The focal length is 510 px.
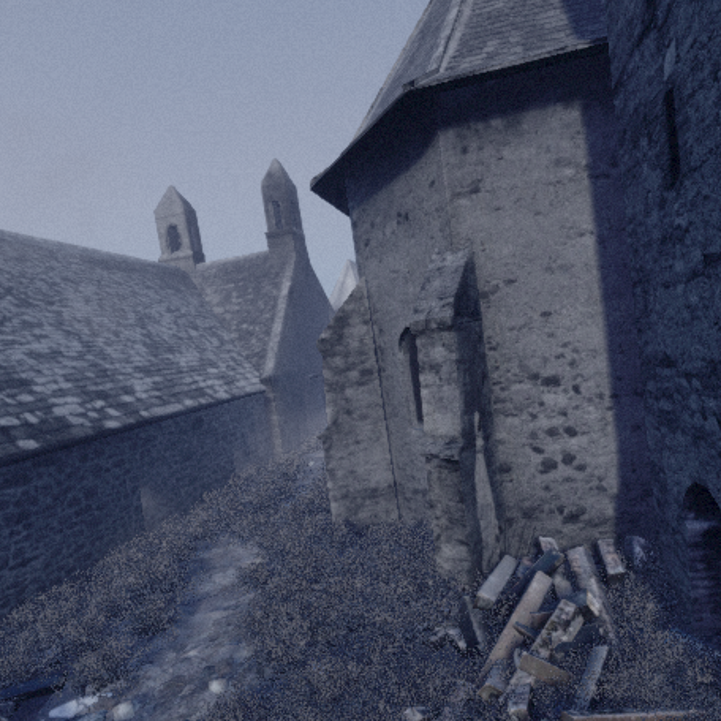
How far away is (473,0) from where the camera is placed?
325 inches

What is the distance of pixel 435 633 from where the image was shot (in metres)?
6.10

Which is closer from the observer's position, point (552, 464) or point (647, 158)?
point (647, 158)

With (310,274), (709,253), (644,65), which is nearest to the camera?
(709,253)

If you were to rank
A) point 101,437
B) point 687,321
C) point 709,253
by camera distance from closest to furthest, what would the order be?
point 709,253 < point 687,321 < point 101,437

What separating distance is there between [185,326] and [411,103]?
13.8 m

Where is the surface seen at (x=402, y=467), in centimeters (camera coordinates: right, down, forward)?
(87, 220, 1016)

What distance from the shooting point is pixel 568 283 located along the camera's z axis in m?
7.38

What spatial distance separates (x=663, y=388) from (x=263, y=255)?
863 inches

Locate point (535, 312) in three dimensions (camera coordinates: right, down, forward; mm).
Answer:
(2627, -703, 7514)

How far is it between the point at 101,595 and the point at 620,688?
26.1ft

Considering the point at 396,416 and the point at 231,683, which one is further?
the point at 396,416

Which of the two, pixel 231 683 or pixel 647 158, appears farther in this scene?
pixel 231 683

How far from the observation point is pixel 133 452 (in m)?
11.7

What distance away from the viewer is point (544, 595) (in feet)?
18.9

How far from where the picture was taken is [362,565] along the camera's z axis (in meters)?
8.35

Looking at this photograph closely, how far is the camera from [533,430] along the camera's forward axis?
299 inches

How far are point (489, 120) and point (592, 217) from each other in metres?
2.05

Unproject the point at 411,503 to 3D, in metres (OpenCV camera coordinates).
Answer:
(1.05, 2.91, 10.01)

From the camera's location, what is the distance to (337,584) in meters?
7.31

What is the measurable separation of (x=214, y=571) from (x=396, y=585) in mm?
4142

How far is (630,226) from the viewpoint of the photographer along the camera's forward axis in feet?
20.6

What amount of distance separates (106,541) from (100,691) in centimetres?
498
